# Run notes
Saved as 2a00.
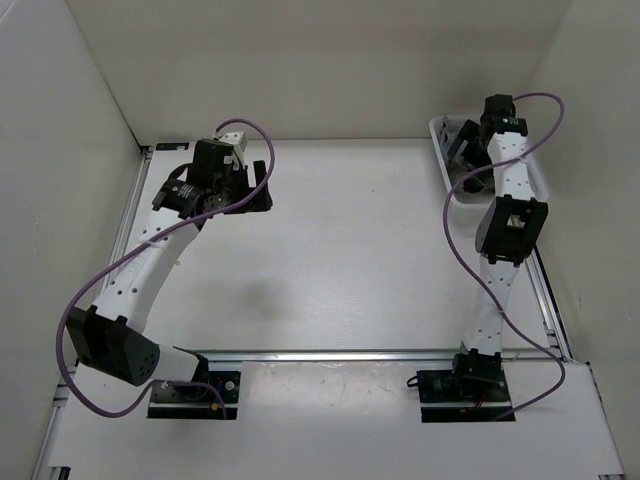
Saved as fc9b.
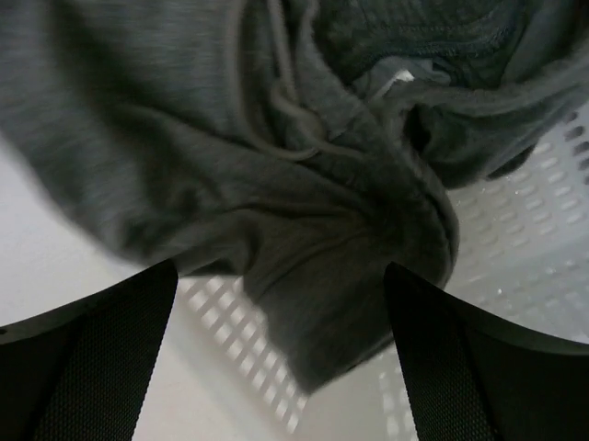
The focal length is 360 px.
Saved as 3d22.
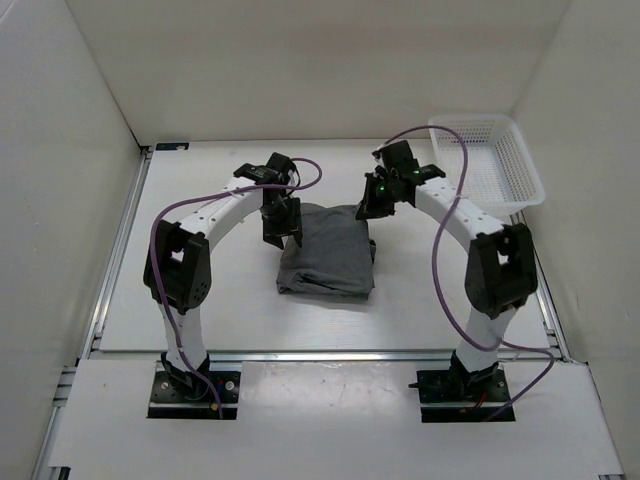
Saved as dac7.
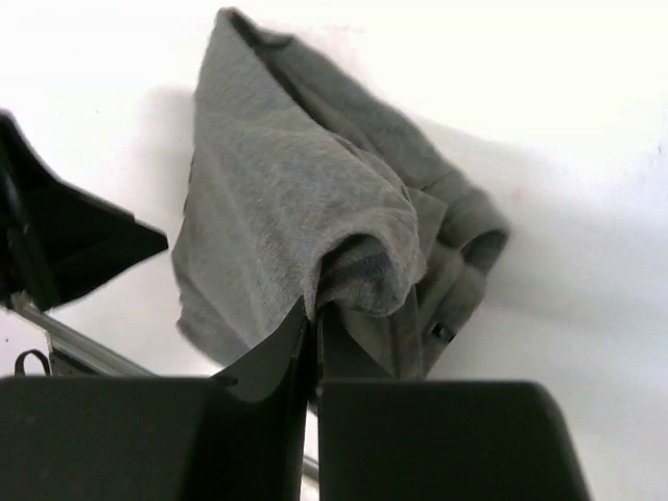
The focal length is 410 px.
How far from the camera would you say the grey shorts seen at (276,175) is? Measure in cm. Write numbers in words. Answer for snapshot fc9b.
Seventeen centimetres

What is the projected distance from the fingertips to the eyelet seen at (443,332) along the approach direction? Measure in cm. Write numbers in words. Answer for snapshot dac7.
Five centimetres

